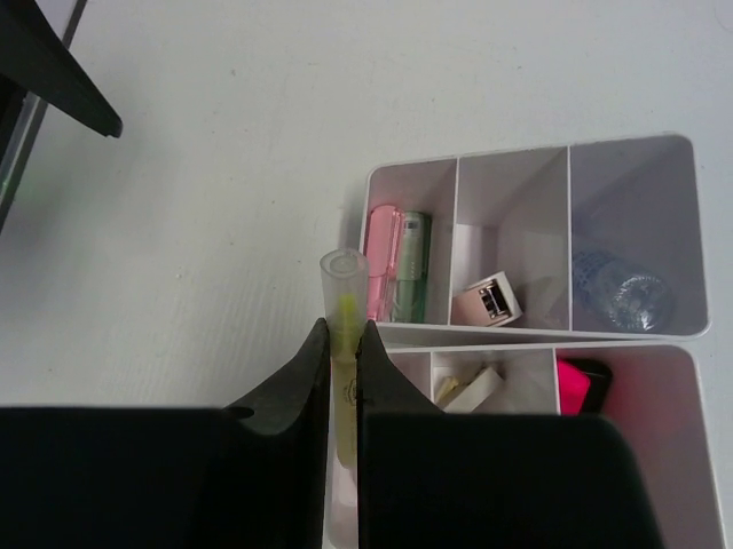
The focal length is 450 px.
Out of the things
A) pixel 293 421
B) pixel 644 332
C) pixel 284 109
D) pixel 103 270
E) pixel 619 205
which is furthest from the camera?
pixel 284 109

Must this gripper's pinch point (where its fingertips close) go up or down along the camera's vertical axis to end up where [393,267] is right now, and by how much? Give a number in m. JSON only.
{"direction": "up", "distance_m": 0.026}

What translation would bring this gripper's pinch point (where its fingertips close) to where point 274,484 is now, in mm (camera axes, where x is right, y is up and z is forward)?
(-5, -7, -97)

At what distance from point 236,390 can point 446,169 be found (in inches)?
7.60

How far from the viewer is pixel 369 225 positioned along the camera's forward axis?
28.9cm

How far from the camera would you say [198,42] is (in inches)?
14.23

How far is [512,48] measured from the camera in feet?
1.22

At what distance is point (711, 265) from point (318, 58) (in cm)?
34.1

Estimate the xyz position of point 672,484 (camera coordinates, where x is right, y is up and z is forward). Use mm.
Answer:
(126, -84, 183)

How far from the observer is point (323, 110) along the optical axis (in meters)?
0.35

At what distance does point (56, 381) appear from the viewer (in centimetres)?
29.3

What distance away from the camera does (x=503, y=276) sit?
251mm

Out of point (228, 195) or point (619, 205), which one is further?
point (228, 195)

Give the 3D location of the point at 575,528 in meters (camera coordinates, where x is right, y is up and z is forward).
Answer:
(0.014, -0.016, 0.029)

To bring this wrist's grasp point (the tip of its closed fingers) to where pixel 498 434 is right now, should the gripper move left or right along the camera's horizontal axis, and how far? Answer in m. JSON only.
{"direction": "right", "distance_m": 0.016}

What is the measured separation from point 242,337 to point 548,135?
0.912 ft

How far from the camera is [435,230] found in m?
0.29

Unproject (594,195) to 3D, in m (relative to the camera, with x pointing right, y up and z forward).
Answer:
(0.134, 0.051, 0.261)

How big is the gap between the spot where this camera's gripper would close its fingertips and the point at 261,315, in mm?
172

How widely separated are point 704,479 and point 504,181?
169 mm

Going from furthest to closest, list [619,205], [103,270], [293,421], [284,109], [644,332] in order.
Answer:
[284,109]
[103,270]
[619,205]
[644,332]
[293,421]

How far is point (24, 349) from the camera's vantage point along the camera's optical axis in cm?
29.8

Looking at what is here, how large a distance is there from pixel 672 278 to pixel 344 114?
0.825 feet

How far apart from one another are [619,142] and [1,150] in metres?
0.41

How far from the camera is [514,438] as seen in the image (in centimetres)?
3.2

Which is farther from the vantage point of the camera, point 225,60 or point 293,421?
point 225,60
